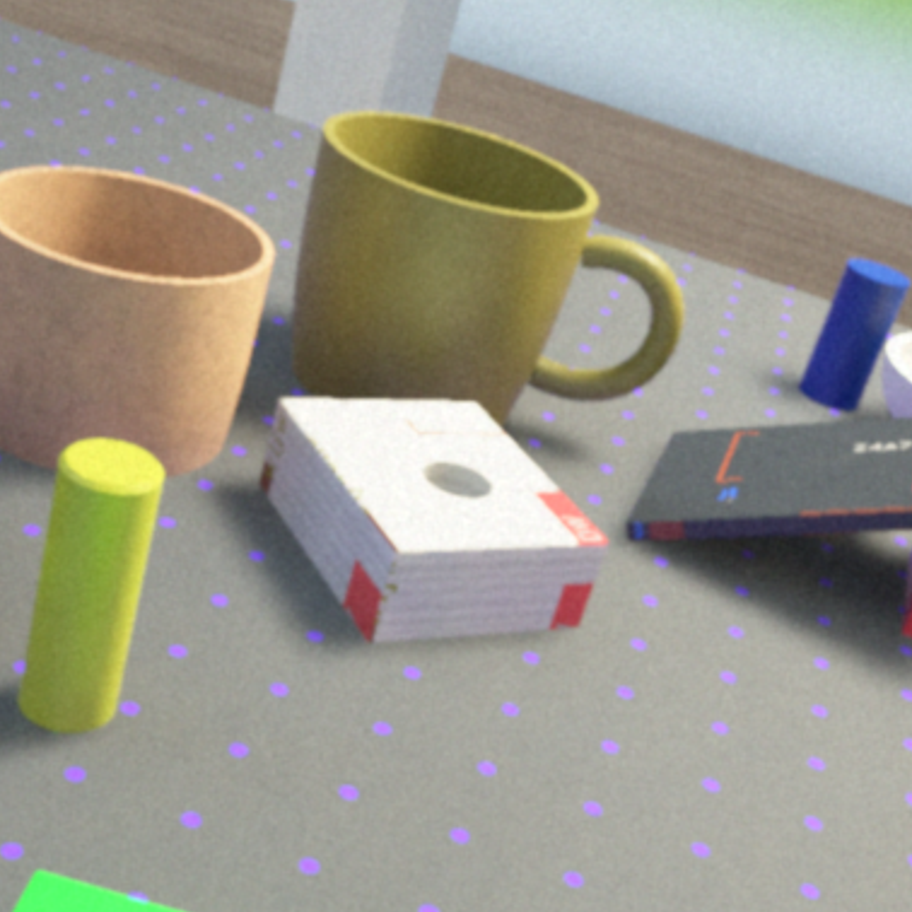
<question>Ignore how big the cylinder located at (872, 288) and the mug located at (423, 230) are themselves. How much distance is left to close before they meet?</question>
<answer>11.8 cm</answer>
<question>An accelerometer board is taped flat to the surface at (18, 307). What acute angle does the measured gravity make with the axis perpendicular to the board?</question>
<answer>89°</answer>
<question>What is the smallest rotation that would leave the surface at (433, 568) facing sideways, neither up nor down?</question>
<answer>0°</answer>
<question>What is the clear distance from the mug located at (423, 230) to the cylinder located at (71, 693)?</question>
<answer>15.1 cm</answer>
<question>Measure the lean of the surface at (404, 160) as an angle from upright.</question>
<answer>1°</answer>
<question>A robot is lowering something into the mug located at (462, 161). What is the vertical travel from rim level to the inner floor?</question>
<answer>7.0 cm</answer>
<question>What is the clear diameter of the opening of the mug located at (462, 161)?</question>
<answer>7.7 cm</answer>
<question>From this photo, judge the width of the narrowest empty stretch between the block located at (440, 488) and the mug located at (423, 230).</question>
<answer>2.0 cm</answer>
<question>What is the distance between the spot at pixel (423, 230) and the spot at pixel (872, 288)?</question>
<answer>20.4 cm</answer>
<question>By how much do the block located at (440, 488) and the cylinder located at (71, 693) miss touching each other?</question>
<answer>6.5 cm</answer>
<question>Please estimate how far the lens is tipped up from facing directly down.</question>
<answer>65°</answer>
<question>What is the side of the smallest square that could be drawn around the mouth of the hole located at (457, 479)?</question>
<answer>1.8 cm</answer>
